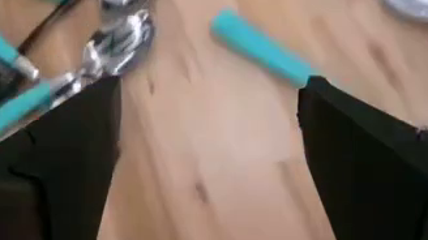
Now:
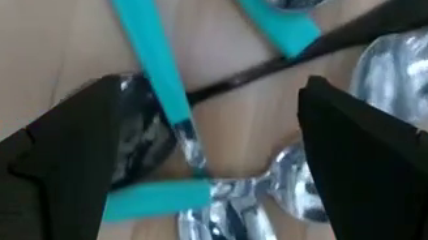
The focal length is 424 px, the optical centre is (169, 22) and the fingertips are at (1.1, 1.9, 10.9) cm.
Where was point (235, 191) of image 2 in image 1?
[66, 80]
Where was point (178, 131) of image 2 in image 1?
[16, 65]
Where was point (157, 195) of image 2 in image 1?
[16, 103]
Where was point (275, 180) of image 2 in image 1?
[94, 64]
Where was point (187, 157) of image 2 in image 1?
[31, 79]
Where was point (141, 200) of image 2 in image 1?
[8, 110]
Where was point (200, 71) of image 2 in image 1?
[20, 33]
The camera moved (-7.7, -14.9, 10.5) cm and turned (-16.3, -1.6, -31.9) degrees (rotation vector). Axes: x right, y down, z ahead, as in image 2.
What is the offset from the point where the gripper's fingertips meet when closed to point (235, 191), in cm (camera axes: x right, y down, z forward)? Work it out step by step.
In image 1: (66, 80)
Lens distortion: small
With the camera's turn undone = (66, 80) rotated by (16.3, 1.6, 31.9) degrees = (94, -96)
Parallax in y = -96 - 191 = -287 px
Pixels from centre = -96 - 22 = -118 px
Depth = (focal length * move down - pixels from centre * move ahead) / parallax = (424 * (-14.9) - (-118) * 10.5) / (-287) = (-6317.6 - (-1239)) / (-287) = -5078.6 / (-287) = 17.7 cm
Right of the camera = (x - centre x) * depth / focal length = (235 - 169) * 17.7 / 424 = 2.8 cm
Down from the camera = (y - centre y) * depth / focal length = (191 - 22) * 17.7 / 424 = 7.1 cm
From the fingertips = (right, down, depth) - fingertips = (2.8, 7.1, 17.7) - (1.1, 1.9, 10.9) = (1.7, 5.2, 6.8) cm
Between the fingers? no
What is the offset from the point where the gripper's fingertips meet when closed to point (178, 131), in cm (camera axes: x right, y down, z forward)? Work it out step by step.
In image 1: (16, 65)
Lens distortion: small
With the camera's turn undone = (16, 65) rotated by (16.3, 1.6, 31.9) degrees = (57, -138)
Parallax in y = -138 - 131 = -269 px
Pixels from centre = -138 - 22 = -160 px
Depth = (focal length * move down - pixels from centre * move ahead) / parallax = (424 * (-14.9) - (-160) * 10.5) / (-269) = (-6317.6 - (-1680)) / (-269) = -4637.6 / (-269) = 17.2 cm
Right of the camera = (x - centre x) * depth / focal length = (178 - 169) * 17.2 / 424 = 0.4 cm
Down from the camera = (y - centre y) * depth / focal length = (131 - 22) * 17.2 / 424 = 4.4 cm
From the fingertips = (right, down, depth) - fingertips = (0.4, 4.4, 17.2) - (1.1, 1.9, 10.9) = (-0.7, 2.5, 6.3) cm
Between the fingers? no
